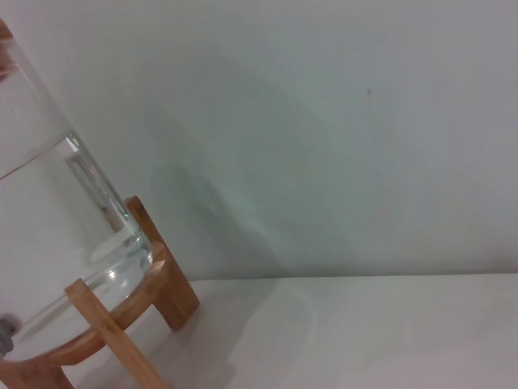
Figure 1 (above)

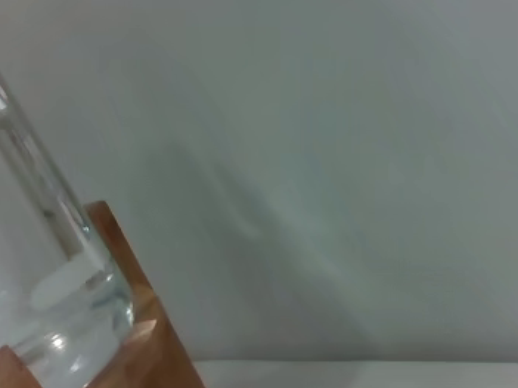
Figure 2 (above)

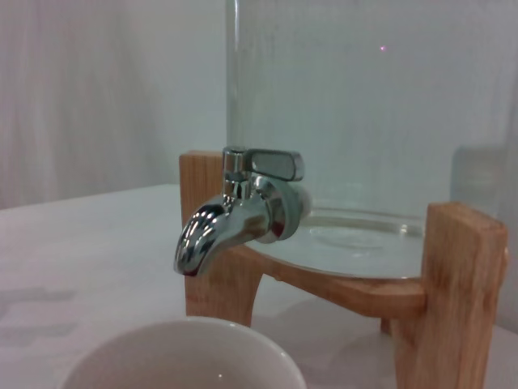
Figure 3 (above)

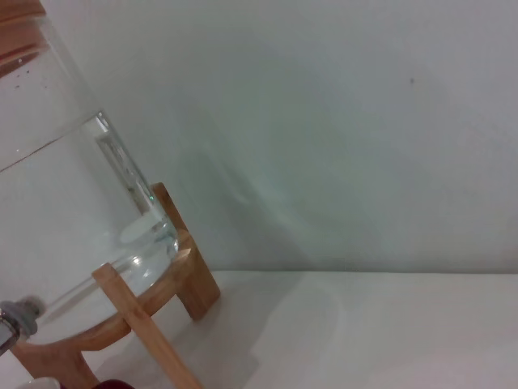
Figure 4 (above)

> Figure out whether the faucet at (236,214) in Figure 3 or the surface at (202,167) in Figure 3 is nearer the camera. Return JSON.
{"value": "faucet at (236,214) in Figure 3"}
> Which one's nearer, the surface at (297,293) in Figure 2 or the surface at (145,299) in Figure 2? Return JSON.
{"value": "surface at (145,299) in Figure 2"}
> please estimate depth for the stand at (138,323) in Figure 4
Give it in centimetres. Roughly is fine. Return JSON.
{"value_cm": 34}
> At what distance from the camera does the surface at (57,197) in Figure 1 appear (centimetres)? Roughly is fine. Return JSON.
{"value_cm": 36}
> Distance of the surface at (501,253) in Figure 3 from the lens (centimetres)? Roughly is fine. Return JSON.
{"value_cm": 20}
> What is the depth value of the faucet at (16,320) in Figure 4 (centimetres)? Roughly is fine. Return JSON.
{"value_cm": 36}
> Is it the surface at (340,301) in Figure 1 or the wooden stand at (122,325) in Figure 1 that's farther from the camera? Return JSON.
{"value": "surface at (340,301) in Figure 1"}
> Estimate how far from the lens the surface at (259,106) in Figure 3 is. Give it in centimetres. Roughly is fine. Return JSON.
{"value_cm": 24}
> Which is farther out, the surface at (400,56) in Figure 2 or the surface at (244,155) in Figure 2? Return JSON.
{"value": "surface at (244,155) in Figure 2"}
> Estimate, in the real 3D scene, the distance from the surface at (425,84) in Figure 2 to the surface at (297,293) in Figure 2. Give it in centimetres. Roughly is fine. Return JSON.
{"value_cm": 17}
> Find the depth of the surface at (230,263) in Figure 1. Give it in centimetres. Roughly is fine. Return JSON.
{"value_cm": 56}
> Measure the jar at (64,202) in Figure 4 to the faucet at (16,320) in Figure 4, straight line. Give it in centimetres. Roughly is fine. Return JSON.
{"value_cm": 10}
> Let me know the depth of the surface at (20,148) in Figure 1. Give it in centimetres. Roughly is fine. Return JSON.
{"value_cm": 35}
